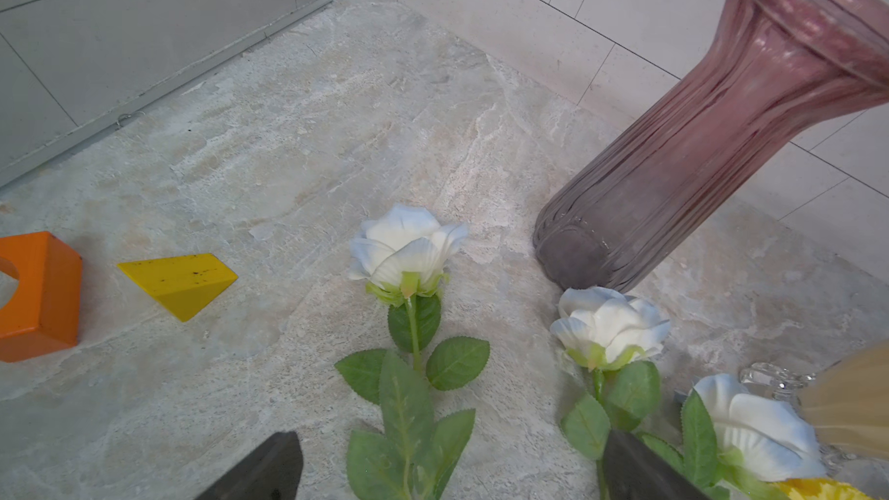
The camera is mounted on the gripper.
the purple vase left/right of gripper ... right
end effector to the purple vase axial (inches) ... 4
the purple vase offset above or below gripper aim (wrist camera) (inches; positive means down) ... -4
